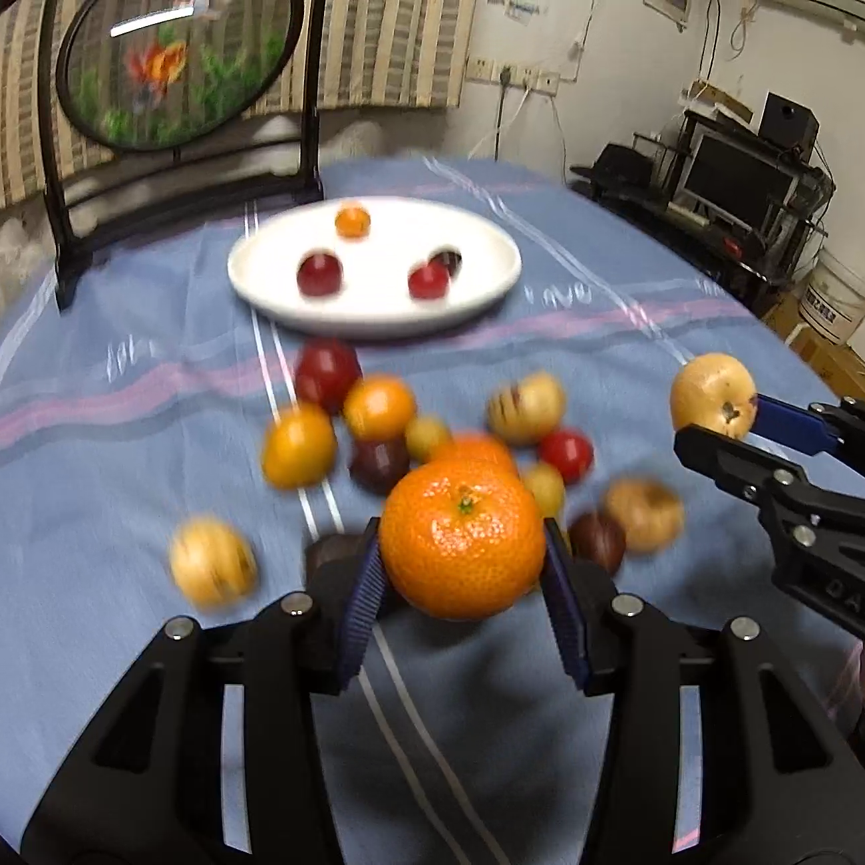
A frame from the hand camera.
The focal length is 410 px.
(1) Which side of the image centre has room free of the yellow fruit at pixel (214, 569), left or right?
Solution: right
(2) From the viewpoint of someone standing in front of the camera but facing toward the lens, on which side, left or right, does the yellow fruit at pixel (214, 569) sit relative to the large orange mandarin at pixel (462, 539)?
Solution: right
